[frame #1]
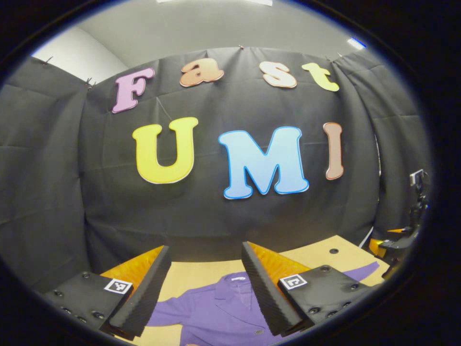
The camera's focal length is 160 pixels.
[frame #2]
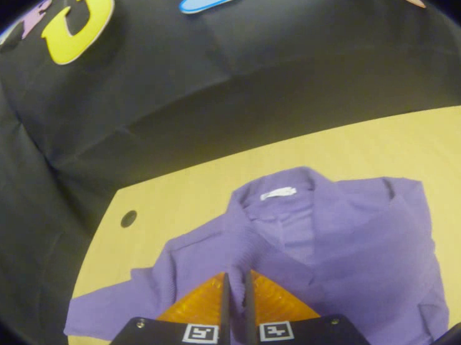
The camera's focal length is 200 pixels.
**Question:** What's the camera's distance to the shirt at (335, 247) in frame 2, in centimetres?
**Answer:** I'd estimate 19.0 cm.

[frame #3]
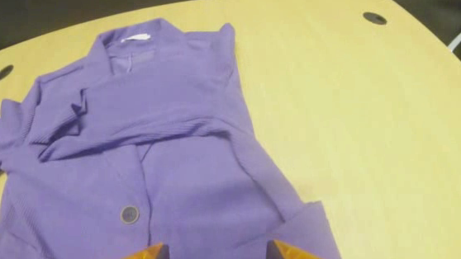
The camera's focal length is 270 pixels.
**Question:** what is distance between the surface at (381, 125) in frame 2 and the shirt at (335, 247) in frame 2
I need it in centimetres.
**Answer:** That's roughly 35.9 cm.

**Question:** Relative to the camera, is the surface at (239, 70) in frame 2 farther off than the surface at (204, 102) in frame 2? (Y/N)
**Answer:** N

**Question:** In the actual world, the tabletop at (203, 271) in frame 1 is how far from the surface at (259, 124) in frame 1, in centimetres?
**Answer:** Somewhere around 83.9 cm.

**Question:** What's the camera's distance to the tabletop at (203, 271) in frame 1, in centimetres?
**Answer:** I'd estimate 57.5 cm.

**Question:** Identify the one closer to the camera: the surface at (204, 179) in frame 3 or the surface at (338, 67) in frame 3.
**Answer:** I'd say the surface at (204, 179) in frame 3.

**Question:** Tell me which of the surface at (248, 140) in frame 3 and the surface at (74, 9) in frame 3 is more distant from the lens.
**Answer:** The surface at (74, 9) in frame 3 is further.

